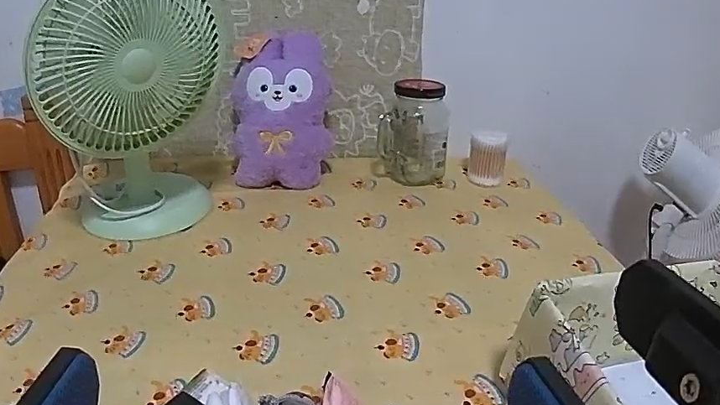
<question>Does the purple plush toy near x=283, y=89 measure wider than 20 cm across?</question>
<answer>no</answer>
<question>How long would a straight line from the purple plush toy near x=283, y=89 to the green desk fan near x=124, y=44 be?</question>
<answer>27.4 cm</answer>
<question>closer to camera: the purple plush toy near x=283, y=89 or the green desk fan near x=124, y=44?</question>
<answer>the green desk fan</answer>
